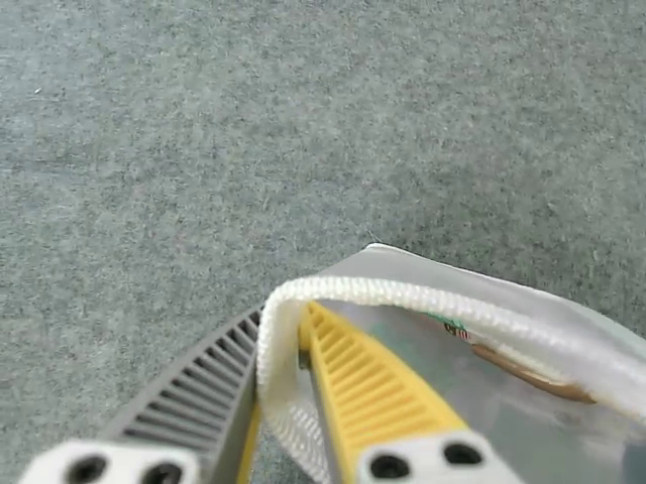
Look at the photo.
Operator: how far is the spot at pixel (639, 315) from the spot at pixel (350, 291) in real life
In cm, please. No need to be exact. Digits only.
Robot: 30
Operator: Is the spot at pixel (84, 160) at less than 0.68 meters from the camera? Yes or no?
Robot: Yes.
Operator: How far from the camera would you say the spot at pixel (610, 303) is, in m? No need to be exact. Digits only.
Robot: 0.31
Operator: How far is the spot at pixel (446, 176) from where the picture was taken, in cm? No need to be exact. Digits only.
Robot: 32
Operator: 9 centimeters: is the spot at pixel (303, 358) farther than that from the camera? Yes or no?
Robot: Yes.
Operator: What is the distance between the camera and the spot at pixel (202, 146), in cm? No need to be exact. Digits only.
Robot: 31
